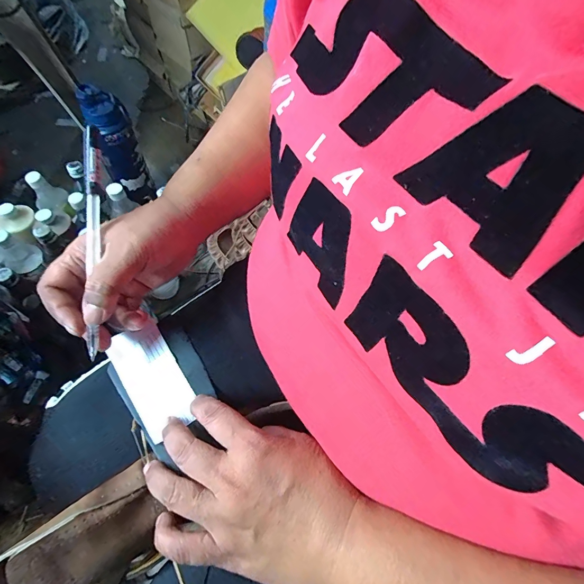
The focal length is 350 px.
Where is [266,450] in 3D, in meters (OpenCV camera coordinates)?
(-0.016, 0.100, 0.218)

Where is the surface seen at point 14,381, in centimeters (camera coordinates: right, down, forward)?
(-48.8, 15.6, 60.6)

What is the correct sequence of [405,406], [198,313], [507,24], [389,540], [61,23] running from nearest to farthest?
[507,24], [405,406], [389,540], [198,313], [61,23]

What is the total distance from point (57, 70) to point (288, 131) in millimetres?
914

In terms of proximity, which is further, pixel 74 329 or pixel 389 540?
pixel 74 329

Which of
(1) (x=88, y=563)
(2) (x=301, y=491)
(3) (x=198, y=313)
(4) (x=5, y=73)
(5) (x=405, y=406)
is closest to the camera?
(5) (x=405, y=406)

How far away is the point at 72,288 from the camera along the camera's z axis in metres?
0.26

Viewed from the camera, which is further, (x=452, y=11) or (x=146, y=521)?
(x=146, y=521)

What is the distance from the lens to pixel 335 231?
0.525 ft

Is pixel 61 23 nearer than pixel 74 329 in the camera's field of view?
No

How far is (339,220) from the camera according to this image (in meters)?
0.15

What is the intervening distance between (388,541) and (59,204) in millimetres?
868

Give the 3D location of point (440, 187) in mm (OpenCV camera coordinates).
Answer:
(56, -39, 129)

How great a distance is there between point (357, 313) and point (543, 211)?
82 millimetres

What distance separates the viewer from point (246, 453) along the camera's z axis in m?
0.21

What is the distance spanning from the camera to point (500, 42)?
0.12 metres

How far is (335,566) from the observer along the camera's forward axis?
18.7 cm

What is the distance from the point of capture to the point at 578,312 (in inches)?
3.97

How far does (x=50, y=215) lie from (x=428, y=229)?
809 millimetres

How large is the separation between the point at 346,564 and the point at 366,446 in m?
0.06

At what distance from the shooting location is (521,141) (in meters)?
0.12

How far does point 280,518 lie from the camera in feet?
0.66

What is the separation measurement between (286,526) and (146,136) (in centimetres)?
111.6
